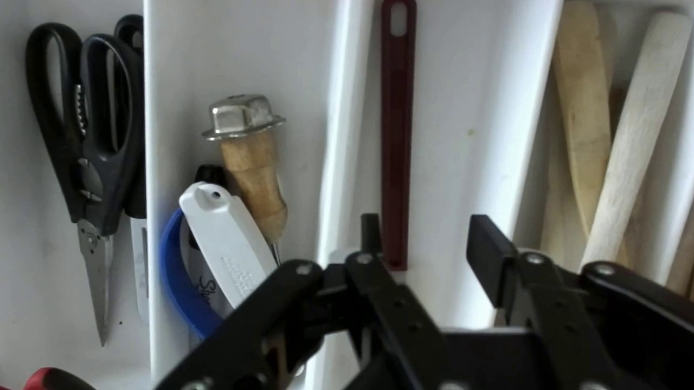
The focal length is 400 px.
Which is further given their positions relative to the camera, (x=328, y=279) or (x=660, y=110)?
(x=660, y=110)

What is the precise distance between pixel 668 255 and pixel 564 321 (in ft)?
0.583

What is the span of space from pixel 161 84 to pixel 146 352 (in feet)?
0.628

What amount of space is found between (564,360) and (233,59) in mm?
215

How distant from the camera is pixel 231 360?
3.31 inches

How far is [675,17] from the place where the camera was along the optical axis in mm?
204

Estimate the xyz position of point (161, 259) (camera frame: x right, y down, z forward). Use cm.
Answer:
(-10.0, 3.4, 21.3)

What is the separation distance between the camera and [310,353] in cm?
11.8

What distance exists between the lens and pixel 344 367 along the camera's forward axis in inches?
9.82

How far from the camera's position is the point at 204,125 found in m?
0.235

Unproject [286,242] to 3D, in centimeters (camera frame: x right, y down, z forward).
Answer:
(-4.0, 3.0, 25.7)

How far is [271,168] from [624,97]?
0.199 meters

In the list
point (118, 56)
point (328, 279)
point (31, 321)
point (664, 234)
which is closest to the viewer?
point (328, 279)

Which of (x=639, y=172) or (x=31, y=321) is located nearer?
(x=639, y=172)

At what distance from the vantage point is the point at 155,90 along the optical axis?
0.194m

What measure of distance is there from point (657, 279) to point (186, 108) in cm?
27.9

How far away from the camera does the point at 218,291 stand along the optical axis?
0.825ft

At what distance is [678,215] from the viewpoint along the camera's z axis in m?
0.212

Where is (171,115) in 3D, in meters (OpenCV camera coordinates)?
(-0.093, -0.043, 0.209)

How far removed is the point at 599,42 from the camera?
0.666ft

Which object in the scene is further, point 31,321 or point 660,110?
point 31,321

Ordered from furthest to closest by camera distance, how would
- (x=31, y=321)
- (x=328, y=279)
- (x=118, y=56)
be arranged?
(x=31, y=321) → (x=118, y=56) → (x=328, y=279)

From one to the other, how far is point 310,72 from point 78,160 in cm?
14.3
